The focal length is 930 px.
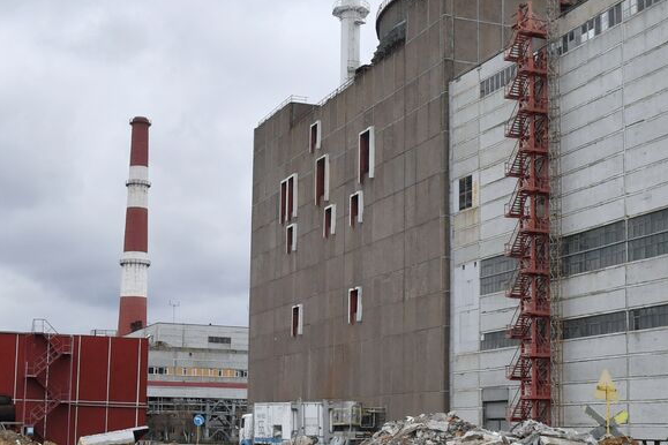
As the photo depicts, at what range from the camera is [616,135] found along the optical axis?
100 feet

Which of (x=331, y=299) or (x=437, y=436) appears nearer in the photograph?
(x=437, y=436)

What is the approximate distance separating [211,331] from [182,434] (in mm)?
23447

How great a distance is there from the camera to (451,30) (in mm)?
37881

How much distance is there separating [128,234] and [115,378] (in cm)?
1489

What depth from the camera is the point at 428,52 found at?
128 feet

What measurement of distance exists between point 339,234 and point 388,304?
555 centimetres

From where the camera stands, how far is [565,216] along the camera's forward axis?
32.5 m

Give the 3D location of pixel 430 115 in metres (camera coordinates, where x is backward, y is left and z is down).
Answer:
(-38.41, -3.95, -4.28)

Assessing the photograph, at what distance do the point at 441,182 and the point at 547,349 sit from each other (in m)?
8.86

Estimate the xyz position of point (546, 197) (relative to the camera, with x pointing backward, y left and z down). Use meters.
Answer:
(-32.84, -7.46, -0.82)

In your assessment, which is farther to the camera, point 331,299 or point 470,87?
point 331,299

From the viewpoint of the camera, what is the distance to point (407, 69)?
4036cm

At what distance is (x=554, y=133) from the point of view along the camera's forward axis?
109ft

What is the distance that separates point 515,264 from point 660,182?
6609mm

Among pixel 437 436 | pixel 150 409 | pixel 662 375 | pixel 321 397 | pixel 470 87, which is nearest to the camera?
pixel 437 436

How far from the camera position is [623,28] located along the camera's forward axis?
101 ft

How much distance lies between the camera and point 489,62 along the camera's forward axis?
35.6 meters

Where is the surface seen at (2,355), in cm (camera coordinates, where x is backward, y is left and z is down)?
(-3541, 1284, 518)

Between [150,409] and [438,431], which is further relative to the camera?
[150,409]

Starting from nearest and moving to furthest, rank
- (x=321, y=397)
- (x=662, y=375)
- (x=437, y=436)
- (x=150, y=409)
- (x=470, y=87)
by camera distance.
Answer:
(x=437, y=436) → (x=662, y=375) → (x=470, y=87) → (x=321, y=397) → (x=150, y=409)

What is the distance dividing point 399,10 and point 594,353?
19526 millimetres

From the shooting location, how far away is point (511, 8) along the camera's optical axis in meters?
38.9
